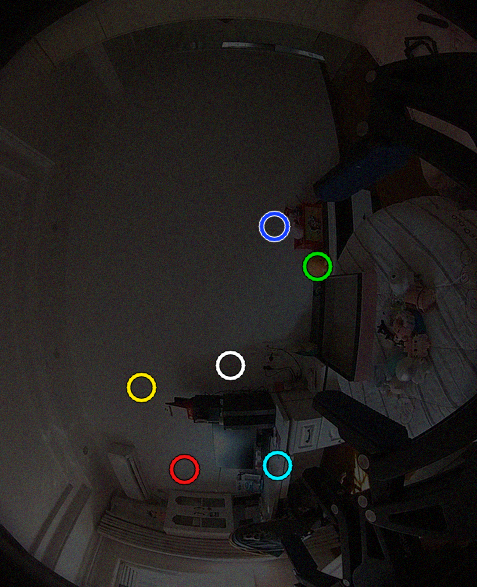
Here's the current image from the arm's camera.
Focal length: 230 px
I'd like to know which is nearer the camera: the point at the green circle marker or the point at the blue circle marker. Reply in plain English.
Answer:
The point at the green circle marker, it seems.
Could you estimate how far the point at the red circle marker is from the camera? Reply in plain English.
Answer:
About 1.75 m from the camera.
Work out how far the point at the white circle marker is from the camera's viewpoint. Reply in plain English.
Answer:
Estimated at 1.72 m.
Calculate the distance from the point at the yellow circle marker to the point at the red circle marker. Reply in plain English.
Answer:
Straight line: 1.01 m.
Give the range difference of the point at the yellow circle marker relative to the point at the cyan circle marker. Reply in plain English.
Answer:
It's 0.37 m farther away.
